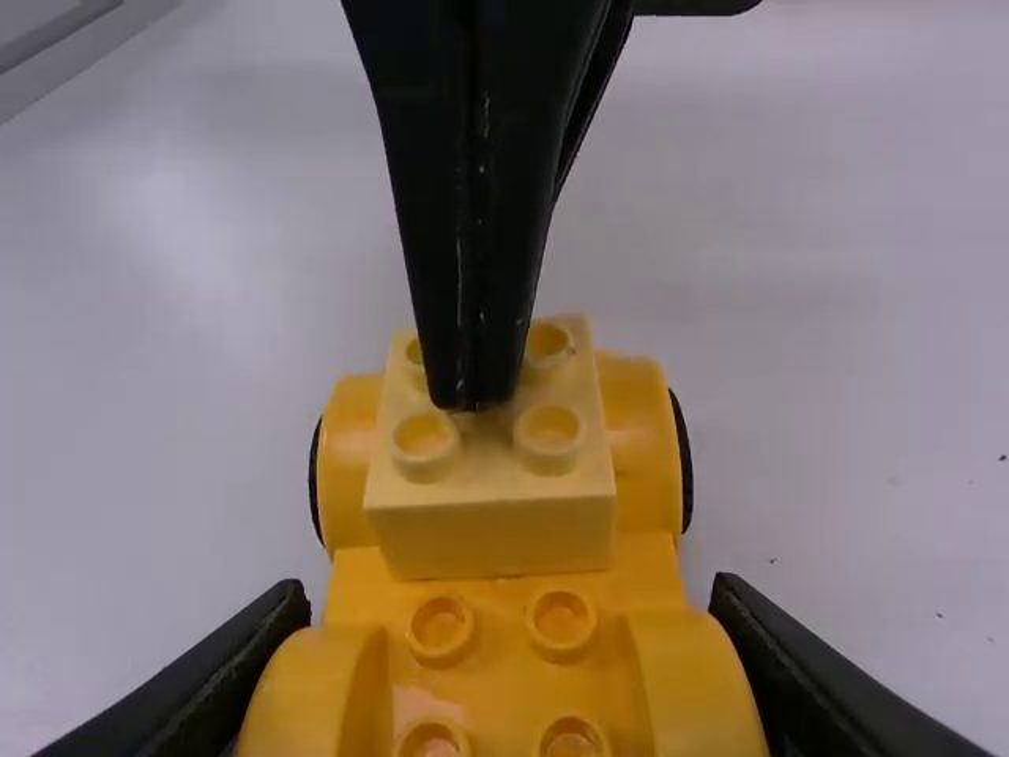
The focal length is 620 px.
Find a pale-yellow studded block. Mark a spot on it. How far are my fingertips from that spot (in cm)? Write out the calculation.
Where the fingertips would meet: pixel (510, 612), depth ≈ 9.5 cm
Pale-yellow studded block: pixel (497, 529), depth ≈ 8.5 cm
Forward = object depth - fingertip depth = 8.5 - 9.5 = -1.0 cm
Right of the fingertips ≈ -0.2 cm
Down from the fingertips ≈ -1.5 cm
Total distance = sqrt(forward^2 + right^2 + down^2) = sqrt((-1.0)^2 + (-0.2)^2 + (-1.5)^2) = 1.8 cm
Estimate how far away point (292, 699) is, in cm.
6.8
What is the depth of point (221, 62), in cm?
33.5
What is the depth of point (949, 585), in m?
0.10
